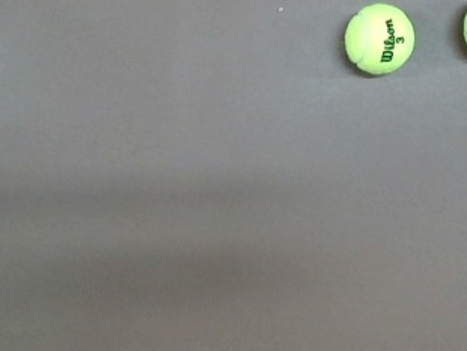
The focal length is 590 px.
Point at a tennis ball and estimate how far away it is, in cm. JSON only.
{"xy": [380, 33], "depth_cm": 55.6}
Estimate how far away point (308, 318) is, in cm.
64.4
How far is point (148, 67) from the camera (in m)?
0.62
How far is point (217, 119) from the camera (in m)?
0.63
